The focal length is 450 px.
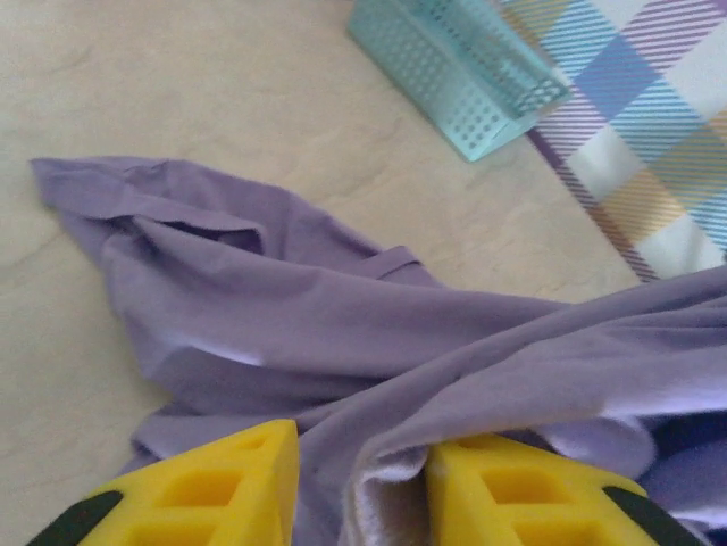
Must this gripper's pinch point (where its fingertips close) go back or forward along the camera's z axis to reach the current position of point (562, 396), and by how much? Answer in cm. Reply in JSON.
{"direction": "back", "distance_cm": 2.0}

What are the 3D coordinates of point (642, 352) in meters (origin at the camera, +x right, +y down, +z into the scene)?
(0.053, 0.014, 0.081)

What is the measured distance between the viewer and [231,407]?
0.944 feet

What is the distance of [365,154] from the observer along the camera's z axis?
0.52 m

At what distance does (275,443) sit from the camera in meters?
0.08

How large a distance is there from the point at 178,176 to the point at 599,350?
359mm

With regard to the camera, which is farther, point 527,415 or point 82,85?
point 82,85

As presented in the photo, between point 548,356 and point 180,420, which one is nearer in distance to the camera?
point 548,356

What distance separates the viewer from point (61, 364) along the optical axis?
0.929 ft

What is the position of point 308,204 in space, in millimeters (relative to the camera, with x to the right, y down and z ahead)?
(-45, -65, 412)

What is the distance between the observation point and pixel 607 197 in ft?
2.34

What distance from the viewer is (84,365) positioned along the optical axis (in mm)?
289

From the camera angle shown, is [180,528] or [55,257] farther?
[55,257]

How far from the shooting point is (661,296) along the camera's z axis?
0.10m

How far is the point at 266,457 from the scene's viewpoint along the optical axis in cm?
7.3

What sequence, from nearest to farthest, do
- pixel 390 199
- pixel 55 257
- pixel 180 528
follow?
1. pixel 180 528
2. pixel 55 257
3. pixel 390 199

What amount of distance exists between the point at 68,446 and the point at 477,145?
0.52 metres

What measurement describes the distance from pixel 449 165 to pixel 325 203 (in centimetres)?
20.7

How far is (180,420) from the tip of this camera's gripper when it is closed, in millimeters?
224

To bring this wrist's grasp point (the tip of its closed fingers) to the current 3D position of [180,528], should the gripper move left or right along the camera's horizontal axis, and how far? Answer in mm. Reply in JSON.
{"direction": "left", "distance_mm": 24}

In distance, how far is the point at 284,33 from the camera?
0.56 meters

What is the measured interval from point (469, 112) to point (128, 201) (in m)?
0.41

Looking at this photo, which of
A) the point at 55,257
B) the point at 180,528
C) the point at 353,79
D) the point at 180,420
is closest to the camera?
the point at 180,528

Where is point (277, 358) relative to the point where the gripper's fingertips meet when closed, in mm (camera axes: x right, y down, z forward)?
(-52, 19, 193)

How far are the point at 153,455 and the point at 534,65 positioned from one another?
2.294 feet

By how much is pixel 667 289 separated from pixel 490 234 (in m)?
0.45

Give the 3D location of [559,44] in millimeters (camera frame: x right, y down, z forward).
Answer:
(321, -364, 700)
